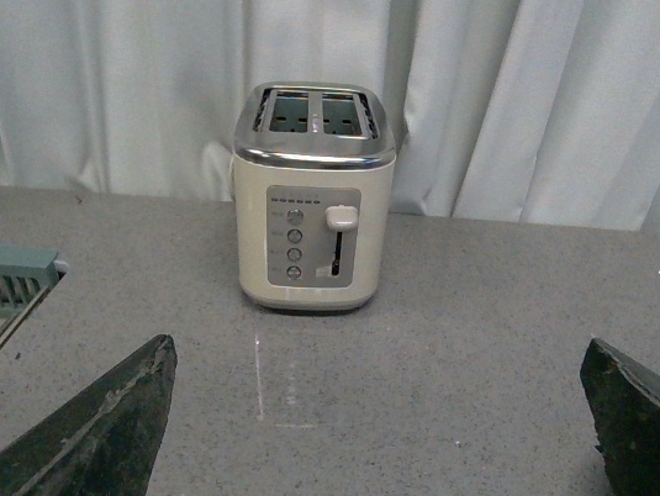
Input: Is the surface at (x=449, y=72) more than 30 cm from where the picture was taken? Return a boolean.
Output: true
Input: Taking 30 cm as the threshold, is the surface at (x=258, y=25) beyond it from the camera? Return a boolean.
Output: true
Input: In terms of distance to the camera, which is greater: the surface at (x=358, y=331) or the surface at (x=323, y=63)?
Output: the surface at (x=323, y=63)
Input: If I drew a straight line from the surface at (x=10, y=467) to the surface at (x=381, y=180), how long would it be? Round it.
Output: about 39 cm
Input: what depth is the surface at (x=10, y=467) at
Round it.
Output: about 6 cm
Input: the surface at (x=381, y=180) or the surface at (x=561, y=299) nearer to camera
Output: the surface at (x=381, y=180)
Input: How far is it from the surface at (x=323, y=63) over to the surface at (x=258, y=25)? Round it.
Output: about 9 cm
